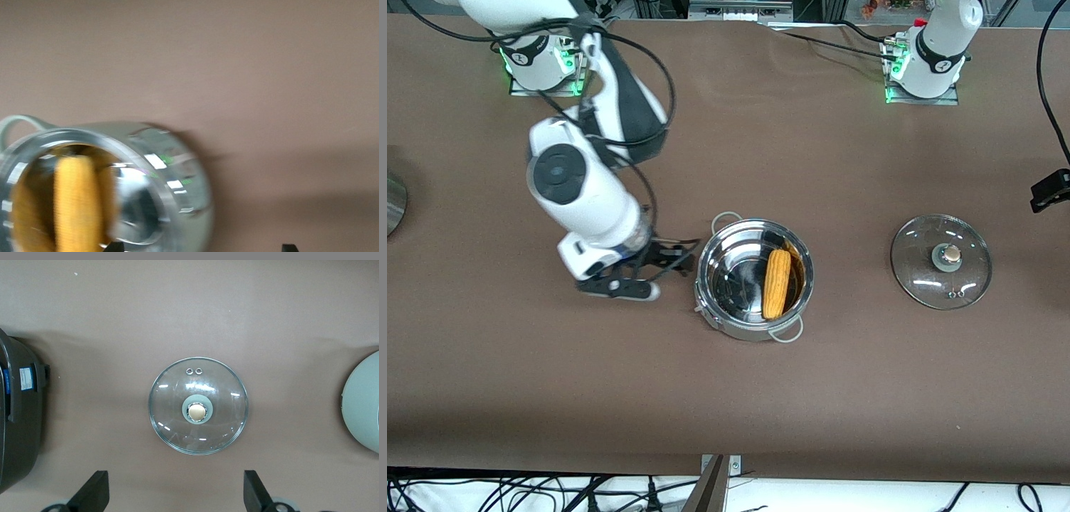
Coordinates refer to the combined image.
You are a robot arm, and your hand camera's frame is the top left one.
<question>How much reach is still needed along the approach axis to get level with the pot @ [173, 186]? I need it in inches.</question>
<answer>Something like 5.2 inches.</answer>
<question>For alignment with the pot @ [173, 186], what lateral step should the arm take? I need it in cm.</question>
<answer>4.2 centimeters left, more or less.</answer>
